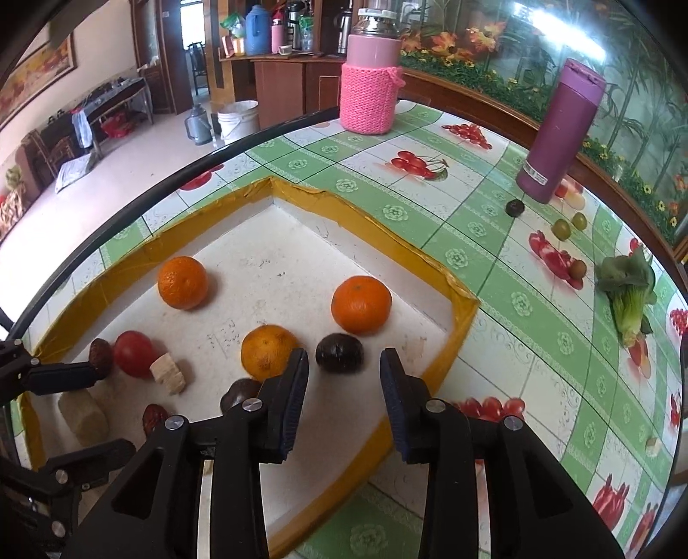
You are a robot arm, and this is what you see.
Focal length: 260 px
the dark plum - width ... 2.6 cm
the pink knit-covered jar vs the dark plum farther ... the pink knit-covered jar
